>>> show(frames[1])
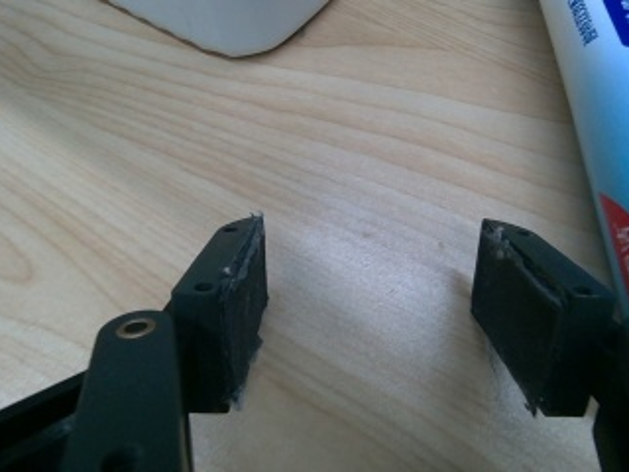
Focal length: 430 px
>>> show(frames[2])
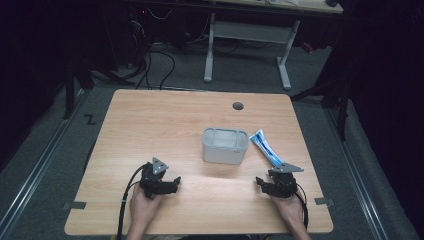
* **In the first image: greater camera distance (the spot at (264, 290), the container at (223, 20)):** The container at (223, 20)
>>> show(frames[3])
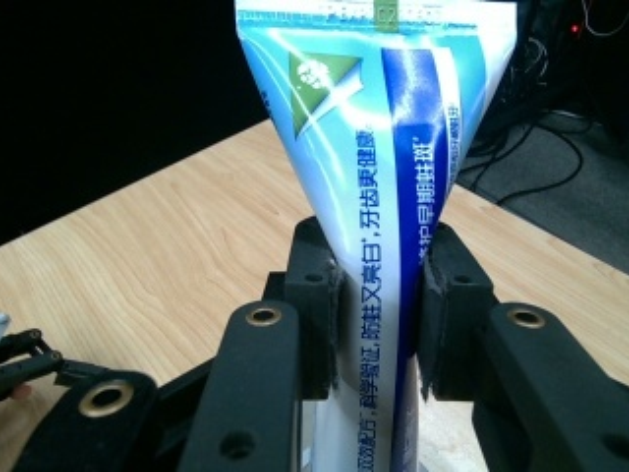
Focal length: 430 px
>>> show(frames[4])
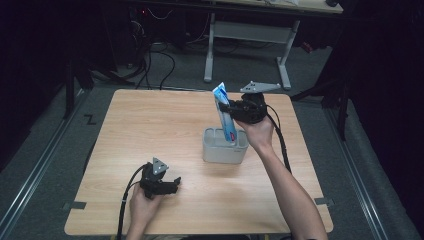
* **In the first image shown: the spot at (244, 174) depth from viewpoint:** 5.1 inches
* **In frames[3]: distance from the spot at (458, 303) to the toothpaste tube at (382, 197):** 1.0 inches
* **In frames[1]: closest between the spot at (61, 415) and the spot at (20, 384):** The spot at (61, 415)
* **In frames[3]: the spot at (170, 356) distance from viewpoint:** 14.1 inches
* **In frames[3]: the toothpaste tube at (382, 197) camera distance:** 3.2 inches
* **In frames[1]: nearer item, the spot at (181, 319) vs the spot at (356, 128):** The spot at (181, 319)
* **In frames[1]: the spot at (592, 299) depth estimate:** 2.5 inches
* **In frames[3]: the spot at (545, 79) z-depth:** 64.5 inches
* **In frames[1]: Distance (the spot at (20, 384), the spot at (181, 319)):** 2.6 inches
